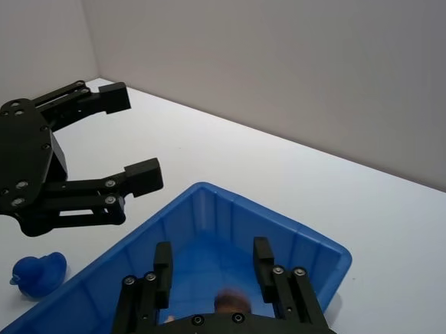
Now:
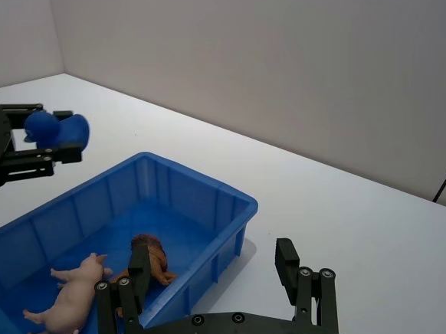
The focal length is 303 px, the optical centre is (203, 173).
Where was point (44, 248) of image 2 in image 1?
[98, 308]
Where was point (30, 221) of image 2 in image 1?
[82, 284]
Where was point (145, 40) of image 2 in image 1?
[187, 41]
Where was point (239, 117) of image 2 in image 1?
[297, 124]
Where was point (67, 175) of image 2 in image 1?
hidden
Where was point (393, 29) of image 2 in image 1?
out of view
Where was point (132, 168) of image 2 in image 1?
[188, 202]
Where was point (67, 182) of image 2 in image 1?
hidden
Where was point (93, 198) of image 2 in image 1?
[148, 243]
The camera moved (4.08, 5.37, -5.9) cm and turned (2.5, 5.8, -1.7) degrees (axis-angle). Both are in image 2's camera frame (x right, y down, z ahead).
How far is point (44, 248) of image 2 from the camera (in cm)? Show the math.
In image 1: (98, 308)
Lens distortion: small
With the camera's turn undone = (98, 308) rotated by (-2.5, -5.8, 1.7) degrees = (55, 327)
Disparity in y = 327 - 248 = 79 px
Pixels from centre = 327 - 173 = 154 px
Depth = (focal length * move down - pixels from centre * move ahead) / disparity = (303 * 5.37 - 154 * (-5.9)) / 79 = (1627.11 - (-908.6)) / 79 = 2535.71 / 79 = 32.1 cm
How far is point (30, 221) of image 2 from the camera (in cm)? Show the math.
In image 1: (82, 284)
Lens distortion: small
With the camera's turn undone = (82, 284) rotated by (-2.5, -5.8, 1.7) degrees = (39, 301)
Disparity in y = 301 - 221 = 80 px
Pixels from centre = 301 - 173 = 128 px
Depth = (focal length * move down - pixels from centre * move ahead) / disparity = (303 * 5.37 - 128 * (-5.9)) / 80 = (1627.11 - (-755.2)) / 80 = 2382.31 / 80 = 29.8 cm
